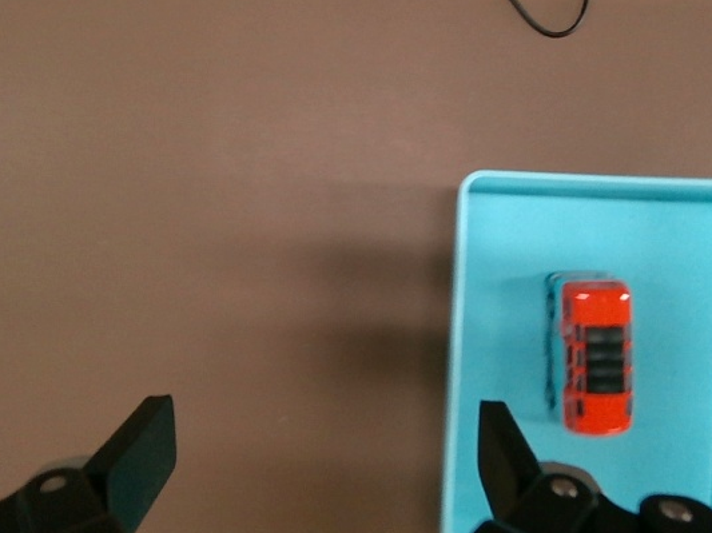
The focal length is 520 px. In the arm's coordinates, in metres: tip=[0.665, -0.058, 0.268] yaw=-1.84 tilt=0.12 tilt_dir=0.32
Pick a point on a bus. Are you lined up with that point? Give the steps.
Bus: pixel (596, 358)
Spot straight below the gripper: (370, 291)
Error right in the image ≈ 0.163 m
Error up in the image ≈ -0.042 m
Image right, in the arm's axes = (cos(yaw), sin(yaw)) = (cos(-1.84), sin(-1.84)) = (-0.266, -0.964)
Image up, in the arm's axes = (-sin(yaw), cos(yaw)) = (0.964, -0.266)
Move = error right × image right + error up × image up = 0.163 × (-0.266, -0.964) + (-0.042) × (0.964, -0.266) = (-0.084, -0.146) m
Target = tip + move = (0.665, -0.058) + (-0.084, -0.146) = (0.581, -0.204) m
Distance to move = √((-0.084)² + (-0.146)²) = 0.168 m
Lined up (within 0.02 m)? 0.168 ≥ 0.02, so no
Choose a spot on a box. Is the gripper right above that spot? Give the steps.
Box: pixel (456, 343)
Spot straight below the gripper: (370, 291)
Error right in the image ≈ 0.061 m
Error up in the image ≈ -0.026 m
Image right, in the arm's axes = (cos(yaw), sin(yaw)) = (cos(-1.84), sin(-1.84)) = (-0.266, -0.964)
Image up, in the arm's axes = (-sin(yaw), cos(yaw)) = (0.964, -0.266)
Move = error right × image right + error up × image up = 0.061 × (-0.266, -0.964) + (-0.026) × (0.964, -0.266) = (-0.041, -0.052) m
Target = tip + move = (0.665, -0.058) + (-0.041, -0.052) = (0.624, -0.110) m
Distance to move = √((-0.041)² + (-0.052)²) = 0.066 m
Lined up (within 0.02 m)? 0.066 ≥ 0.02, so no
